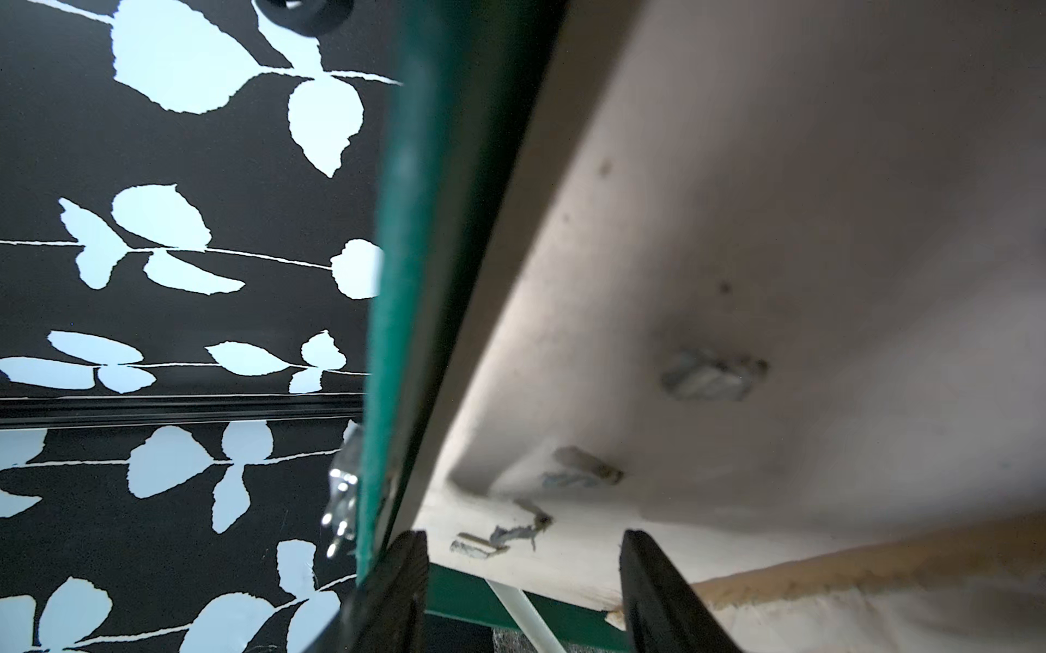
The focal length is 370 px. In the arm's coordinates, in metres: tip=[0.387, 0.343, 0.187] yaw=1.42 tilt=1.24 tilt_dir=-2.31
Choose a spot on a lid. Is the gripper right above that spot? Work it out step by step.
Lid: pixel (735, 227)
Spot straight below the gripper: (585, 532)
Offset right in the picture ≈ 0.063 m
Offset up in the picture ≈ 0.056 m
Picture right, in the arm's axes = (cos(yaw), sin(yaw)) = (cos(1.42), sin(1.42)) = (0.150, 0.989)
Picture up, in the arm's axes = (-sin(yaw), cos(yaw)) = (-0.989, 0.150)
Move = offset right × picture right + offset up × picture up = 0.063 × (0.150, 0.989) + 0.056 × (-0.989, 0.150) = (-0.046, 0.071) m
Target = tip + move = (0.387, 0.343) + (-0.046, 0.071) = (0.341, 0.414) m
Length of the move = √((-0.046)² + 0.071²) = 0.085 m
Lined up (within 0.02 m)? 0.085 ≥ 0.02, so no
